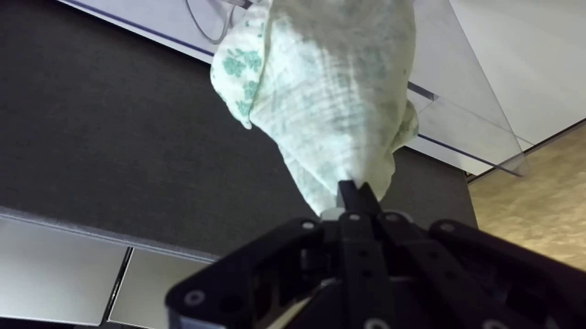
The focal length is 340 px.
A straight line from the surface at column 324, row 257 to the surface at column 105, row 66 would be 676 mm long.
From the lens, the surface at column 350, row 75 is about 173 mm away.
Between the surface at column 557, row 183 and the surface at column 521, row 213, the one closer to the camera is the surface at column 557, row 183.
